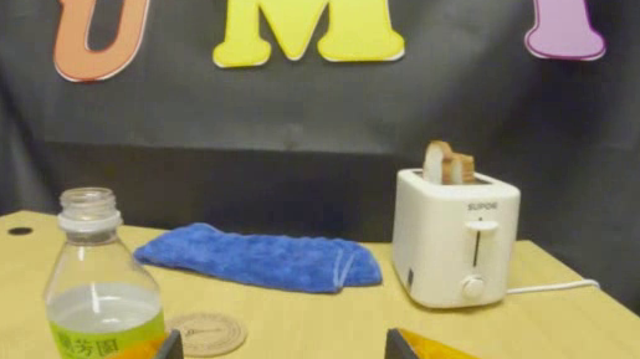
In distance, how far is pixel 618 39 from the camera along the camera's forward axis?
500mm

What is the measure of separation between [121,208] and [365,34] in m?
0.648

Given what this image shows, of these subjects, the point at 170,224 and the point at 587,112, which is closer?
the point at 587,112

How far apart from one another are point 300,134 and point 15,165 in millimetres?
851

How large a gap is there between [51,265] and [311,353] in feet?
1.449

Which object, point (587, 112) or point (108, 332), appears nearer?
point (108, 332)

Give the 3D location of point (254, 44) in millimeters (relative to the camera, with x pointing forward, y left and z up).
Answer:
(694, 120, 285)

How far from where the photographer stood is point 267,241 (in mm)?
647

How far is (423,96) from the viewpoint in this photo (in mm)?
620

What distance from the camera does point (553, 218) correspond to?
0.603 metres

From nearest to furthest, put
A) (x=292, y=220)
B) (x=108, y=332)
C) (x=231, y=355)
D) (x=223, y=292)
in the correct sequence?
(x=108, y=332), (x=231, y=355), (x=223, y=292), (x=292, y=220)

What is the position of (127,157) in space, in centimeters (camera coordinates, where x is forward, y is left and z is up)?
(77.3, 40.7, 5.1)

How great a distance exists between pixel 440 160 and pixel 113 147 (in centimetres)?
66.6

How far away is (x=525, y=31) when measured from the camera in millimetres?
550

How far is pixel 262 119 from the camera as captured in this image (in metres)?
0.695

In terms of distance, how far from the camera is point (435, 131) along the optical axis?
624 millimetres

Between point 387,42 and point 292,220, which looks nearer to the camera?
point 387,42

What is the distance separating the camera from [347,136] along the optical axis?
2.170 ft

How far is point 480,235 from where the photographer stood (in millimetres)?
402

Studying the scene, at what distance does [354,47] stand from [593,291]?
1.892 ft

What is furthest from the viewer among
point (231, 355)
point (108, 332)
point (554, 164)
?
point (554, 164)

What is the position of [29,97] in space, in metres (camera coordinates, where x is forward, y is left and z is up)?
(0.845, 0.782, 0.245)

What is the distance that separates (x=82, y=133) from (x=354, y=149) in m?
0.626
